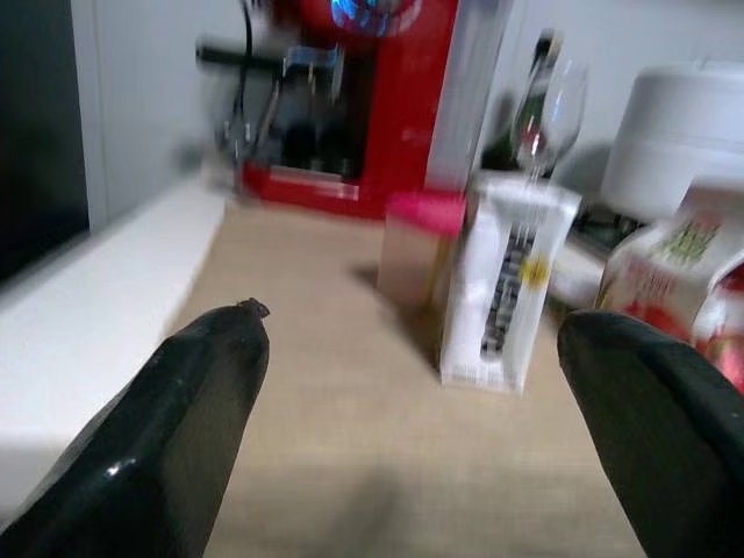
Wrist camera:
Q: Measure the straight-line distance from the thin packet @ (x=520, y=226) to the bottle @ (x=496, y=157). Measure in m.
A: ~0.453 m
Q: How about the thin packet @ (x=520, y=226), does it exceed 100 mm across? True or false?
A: False
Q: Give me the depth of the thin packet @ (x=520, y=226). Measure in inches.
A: It's about 8.3 in away.
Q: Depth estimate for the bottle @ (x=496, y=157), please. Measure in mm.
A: Maybe 630 mm.
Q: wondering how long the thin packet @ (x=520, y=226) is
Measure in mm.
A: It's about 99 mm long.
